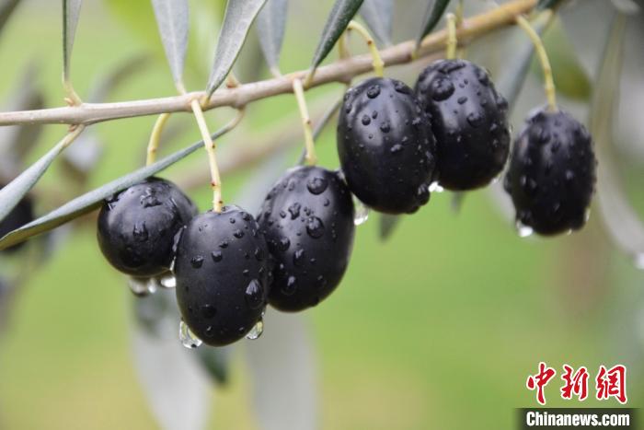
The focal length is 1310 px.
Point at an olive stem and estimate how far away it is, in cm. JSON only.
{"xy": [211, 156], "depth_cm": 19.8}
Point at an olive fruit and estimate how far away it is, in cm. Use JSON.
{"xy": [307, 235], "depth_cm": 20.2}
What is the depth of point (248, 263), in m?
0.195
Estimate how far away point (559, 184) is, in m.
0.225
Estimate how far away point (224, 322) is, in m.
0.196
